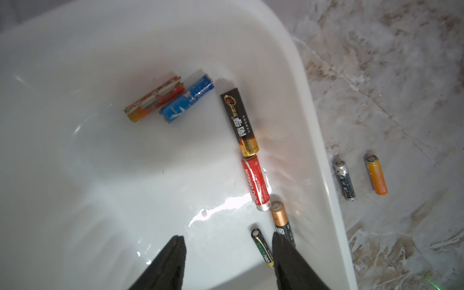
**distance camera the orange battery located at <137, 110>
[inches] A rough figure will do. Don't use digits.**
Four inches

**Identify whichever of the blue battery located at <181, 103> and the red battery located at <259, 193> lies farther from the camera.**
The red battery

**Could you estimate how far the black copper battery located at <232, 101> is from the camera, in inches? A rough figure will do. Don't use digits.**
Five inches

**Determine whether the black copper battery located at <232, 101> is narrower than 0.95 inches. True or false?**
True

